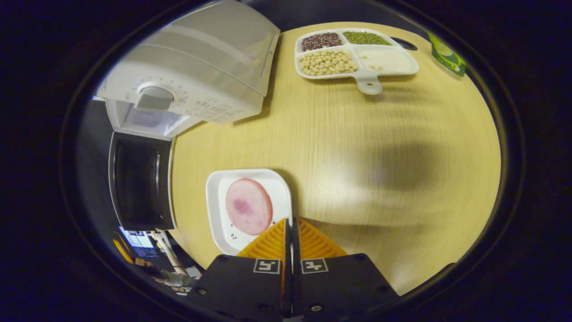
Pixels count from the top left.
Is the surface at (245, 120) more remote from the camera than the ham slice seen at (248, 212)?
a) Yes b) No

a)

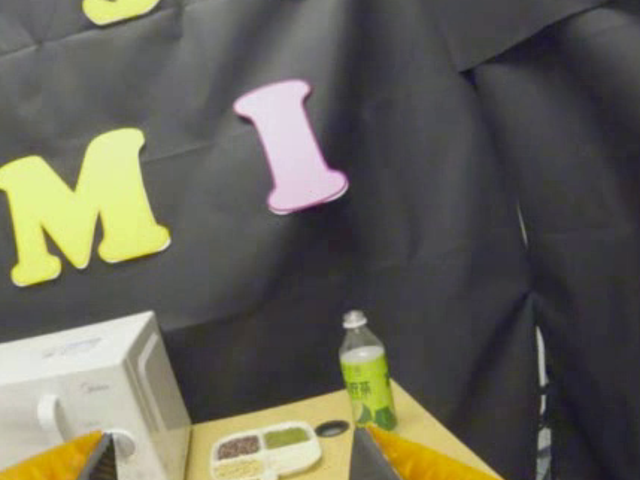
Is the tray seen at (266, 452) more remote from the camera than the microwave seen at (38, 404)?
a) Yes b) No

a)

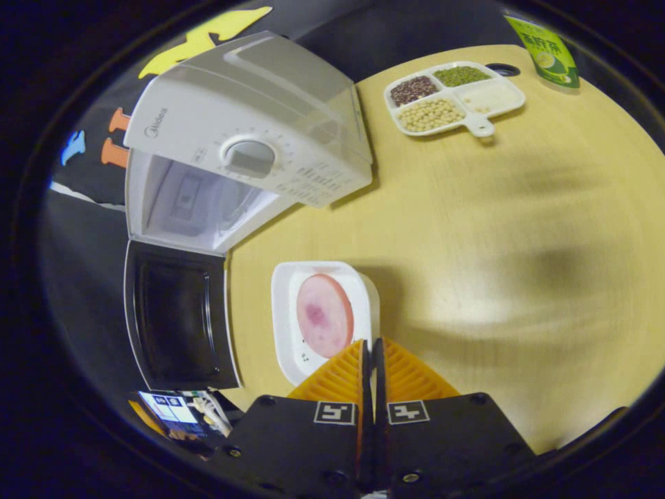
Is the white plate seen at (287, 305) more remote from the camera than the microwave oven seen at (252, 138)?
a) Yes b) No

a)

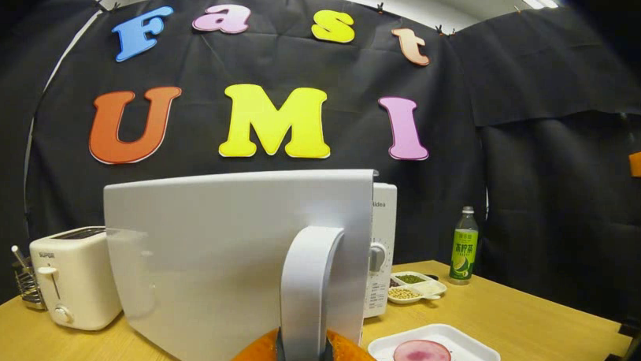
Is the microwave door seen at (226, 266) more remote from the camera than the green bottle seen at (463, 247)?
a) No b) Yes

a)

